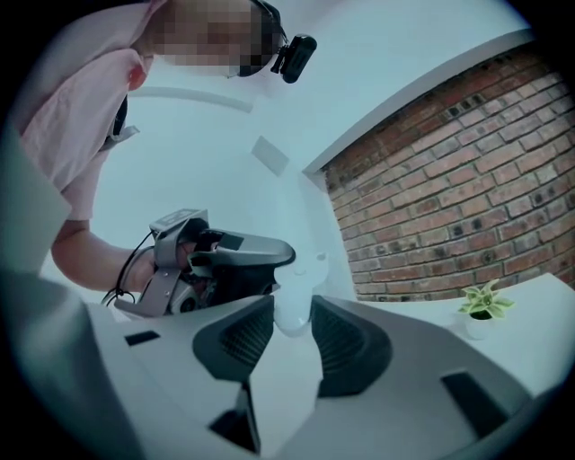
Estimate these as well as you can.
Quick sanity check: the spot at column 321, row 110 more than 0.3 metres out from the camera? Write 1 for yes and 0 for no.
1
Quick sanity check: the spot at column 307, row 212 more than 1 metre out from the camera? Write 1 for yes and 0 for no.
0
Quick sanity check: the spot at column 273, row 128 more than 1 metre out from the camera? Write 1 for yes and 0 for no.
0
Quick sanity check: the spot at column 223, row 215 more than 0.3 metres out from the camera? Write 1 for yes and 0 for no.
1
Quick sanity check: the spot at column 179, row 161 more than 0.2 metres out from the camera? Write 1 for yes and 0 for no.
1
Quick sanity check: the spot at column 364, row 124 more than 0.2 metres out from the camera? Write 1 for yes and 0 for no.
1
